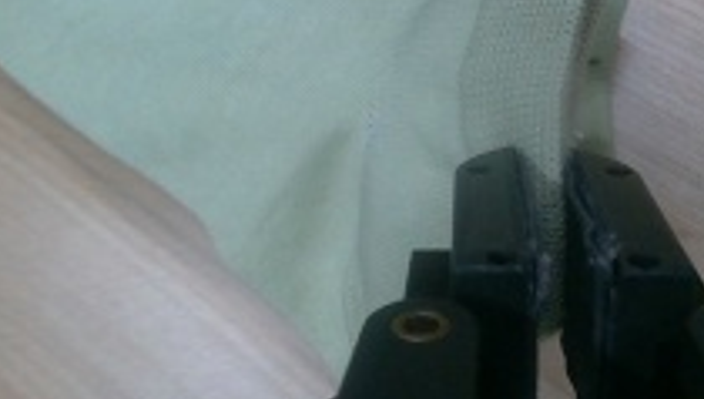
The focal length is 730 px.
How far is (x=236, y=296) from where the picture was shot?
0.591ft

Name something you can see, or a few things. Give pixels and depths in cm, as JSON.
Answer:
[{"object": "cuff", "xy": [538, 31], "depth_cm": 10.4}]

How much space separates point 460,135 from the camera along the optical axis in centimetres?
11.3

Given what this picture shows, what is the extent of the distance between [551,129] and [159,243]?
0.390ft

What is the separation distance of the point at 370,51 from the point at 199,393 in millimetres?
89

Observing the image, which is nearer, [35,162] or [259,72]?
[259,72]

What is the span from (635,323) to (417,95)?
6.2 cm

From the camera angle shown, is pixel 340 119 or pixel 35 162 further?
pixel 35 162

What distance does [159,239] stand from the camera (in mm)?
190

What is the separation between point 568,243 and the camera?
0.302 feet

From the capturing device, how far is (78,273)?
0.194 m

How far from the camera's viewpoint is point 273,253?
16.4cm

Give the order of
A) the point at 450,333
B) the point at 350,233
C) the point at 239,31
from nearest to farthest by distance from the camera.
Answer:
1. the point at 450,333
2. the point at 350,233
3. the point at 239,31

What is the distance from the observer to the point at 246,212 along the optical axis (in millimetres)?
165

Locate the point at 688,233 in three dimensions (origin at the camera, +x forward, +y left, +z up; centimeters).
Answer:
(14.9, -7.3, -0.7)

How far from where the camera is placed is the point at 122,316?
18.8 cm

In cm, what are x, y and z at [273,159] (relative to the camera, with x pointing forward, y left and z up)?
(15.6, 1.6, 0.8)
